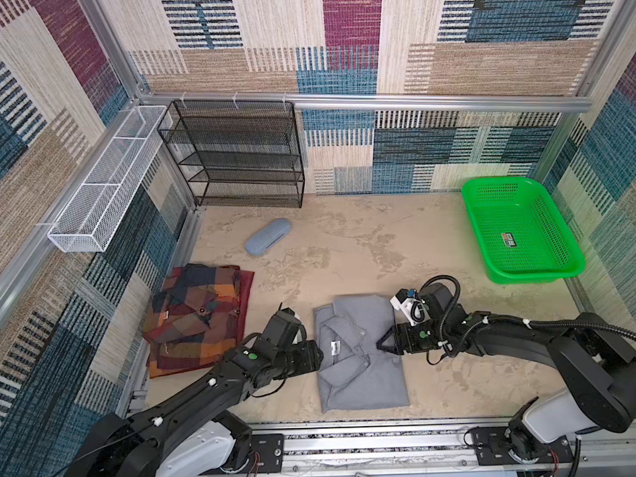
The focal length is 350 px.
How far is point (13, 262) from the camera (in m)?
0.589
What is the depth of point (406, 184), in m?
1.248
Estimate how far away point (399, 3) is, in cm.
80.0
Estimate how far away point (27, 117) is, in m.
0.631
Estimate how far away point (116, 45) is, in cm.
83.7
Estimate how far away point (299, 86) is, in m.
0.958
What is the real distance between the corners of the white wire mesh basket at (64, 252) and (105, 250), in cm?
7.3
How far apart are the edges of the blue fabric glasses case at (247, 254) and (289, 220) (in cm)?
17.6
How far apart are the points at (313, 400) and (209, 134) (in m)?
0.796
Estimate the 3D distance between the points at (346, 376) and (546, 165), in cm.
92.6
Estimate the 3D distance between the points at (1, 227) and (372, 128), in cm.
86.9
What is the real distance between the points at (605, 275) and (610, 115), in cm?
40.9
